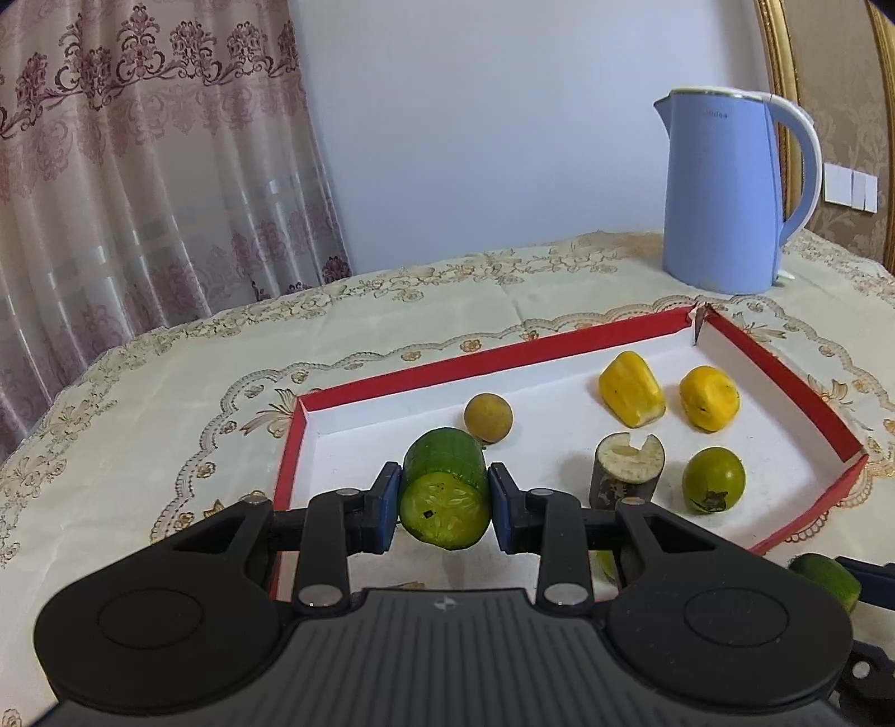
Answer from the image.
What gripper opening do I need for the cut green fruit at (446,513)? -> 2.8 centimetres
